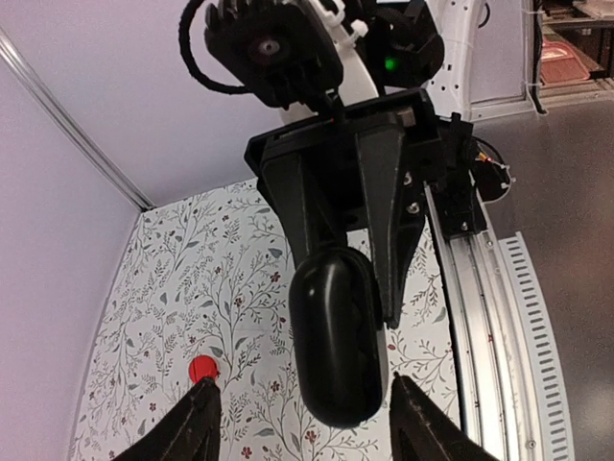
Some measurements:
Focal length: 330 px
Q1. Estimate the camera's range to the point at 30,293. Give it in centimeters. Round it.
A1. Approx. 50 centimeters

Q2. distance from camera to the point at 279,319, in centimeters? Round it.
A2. Approx. 48 centimeters

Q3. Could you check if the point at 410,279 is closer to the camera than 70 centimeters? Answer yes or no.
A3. Yes

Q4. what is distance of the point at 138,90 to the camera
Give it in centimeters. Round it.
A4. Approx. 60 centimeters

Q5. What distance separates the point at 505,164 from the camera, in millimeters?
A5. Approx. 479 millimeters

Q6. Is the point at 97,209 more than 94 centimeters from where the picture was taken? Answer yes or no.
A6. No

